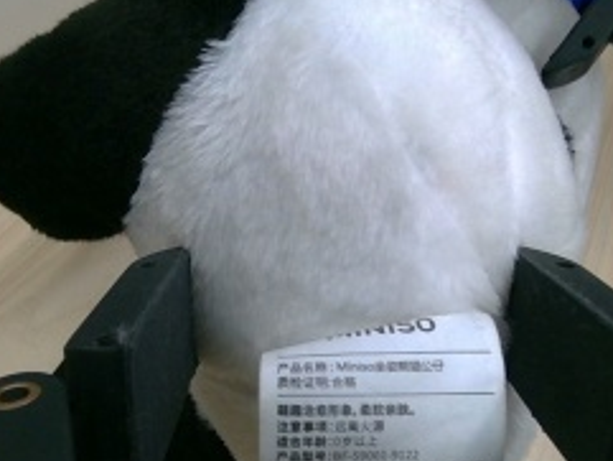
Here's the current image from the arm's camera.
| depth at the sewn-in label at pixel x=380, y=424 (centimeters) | 7.5 |
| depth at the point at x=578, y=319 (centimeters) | 7.5 |
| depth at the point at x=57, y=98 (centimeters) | 11.3 |
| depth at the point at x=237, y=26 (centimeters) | 11.2 |
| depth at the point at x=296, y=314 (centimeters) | 8.5 |
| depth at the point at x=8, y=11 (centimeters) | 23.9 |
